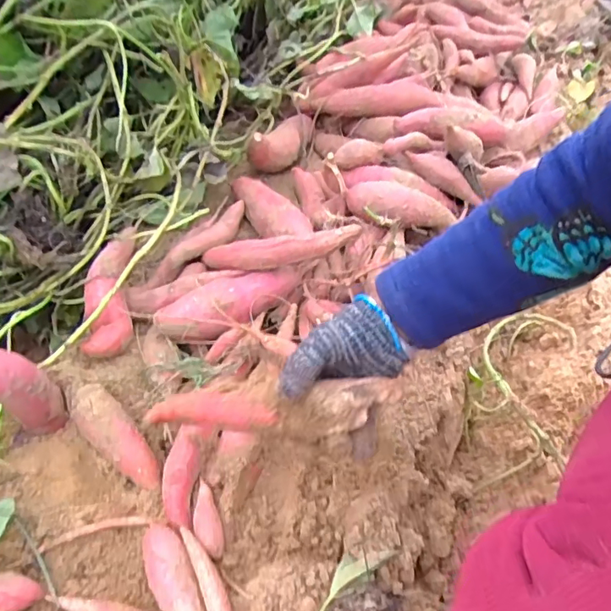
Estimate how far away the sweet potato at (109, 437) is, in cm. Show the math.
Edges: (73, 395), (159, 482)
Real size ≈ 13.3 cm
Apparent size = √((159 − 73)² + (482 − 395)²) = 122 px
Focal length ≈ 520 px
Distance from the camera = focal length × real size ÷ apparent size = 520 × 13.3 ÷ 122 = 56.7 cm
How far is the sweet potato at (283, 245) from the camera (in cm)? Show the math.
Edges: (201, 259), (357, 235)
Real size ≈ 20.0 cm
Apparent size = √((357 − 201)² + (259 − 235)²) = 158 px
Distance from the camera = focal length × real size ÷ apparent size = 520 × 20.0 ÷ 158 = 65.8 cm
